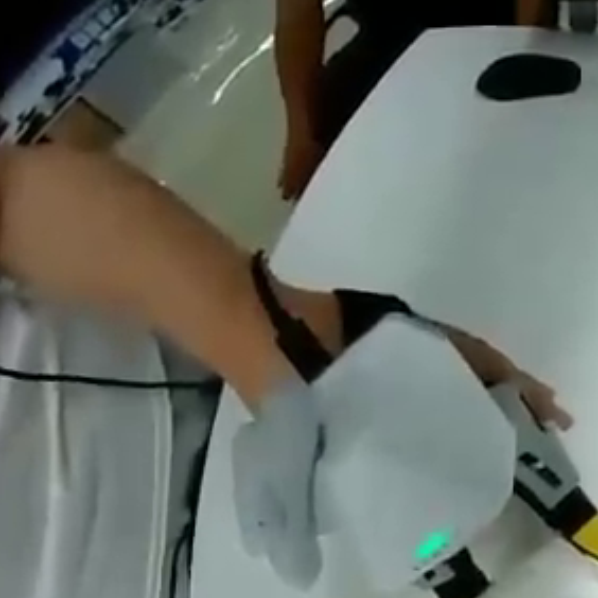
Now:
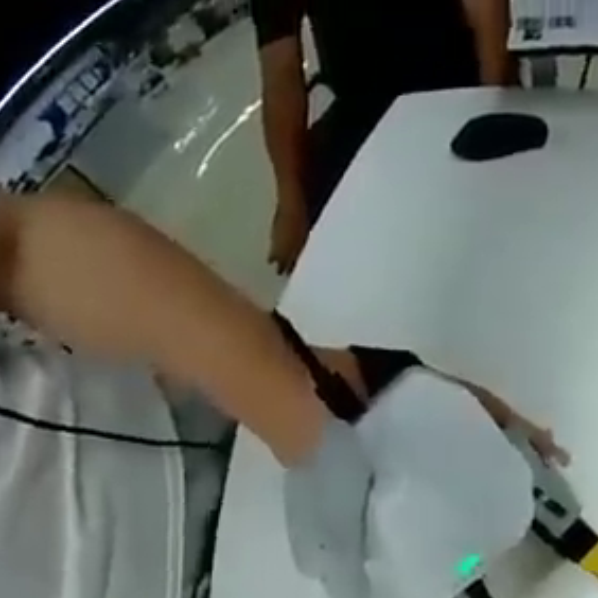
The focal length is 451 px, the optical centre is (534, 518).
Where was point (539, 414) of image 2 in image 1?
[541, 371]
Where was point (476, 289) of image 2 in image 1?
[487, 235]
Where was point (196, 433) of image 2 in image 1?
[182, 376]
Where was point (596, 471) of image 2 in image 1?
[597, 440]
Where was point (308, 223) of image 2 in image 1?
[319, 155]
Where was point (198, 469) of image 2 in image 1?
[186, 412]
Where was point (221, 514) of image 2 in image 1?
[208, 455]
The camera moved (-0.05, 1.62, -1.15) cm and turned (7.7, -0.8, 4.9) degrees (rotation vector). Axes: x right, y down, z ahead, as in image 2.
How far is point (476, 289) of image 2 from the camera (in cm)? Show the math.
Match in image 1: (487, 235)
Lens distortion: too large to triangulate
Estimated depth ~ 33.5 cm
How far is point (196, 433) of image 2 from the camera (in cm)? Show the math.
Match in image 1: (182, 376)
Lens distortion: too large to triangulate
Estimated depth ~ 30.9 cm
